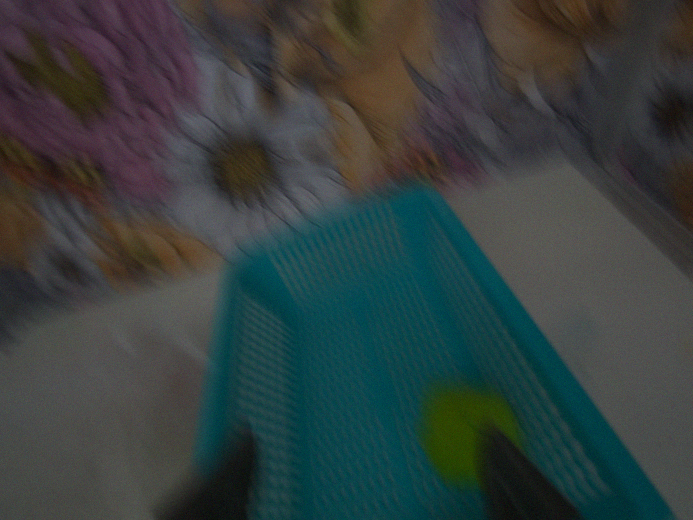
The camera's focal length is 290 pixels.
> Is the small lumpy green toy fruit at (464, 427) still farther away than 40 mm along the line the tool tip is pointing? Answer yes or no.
yes
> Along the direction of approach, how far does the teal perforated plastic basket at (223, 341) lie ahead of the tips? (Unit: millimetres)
~160 mm
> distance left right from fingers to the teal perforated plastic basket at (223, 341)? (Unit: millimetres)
left: 142 mm
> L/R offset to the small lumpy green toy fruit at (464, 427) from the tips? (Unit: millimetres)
right: 68 mm
